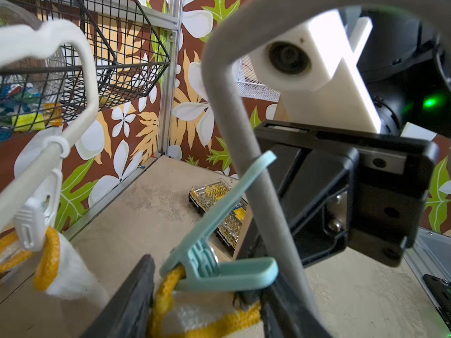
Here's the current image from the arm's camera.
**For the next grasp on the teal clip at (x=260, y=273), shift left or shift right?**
right

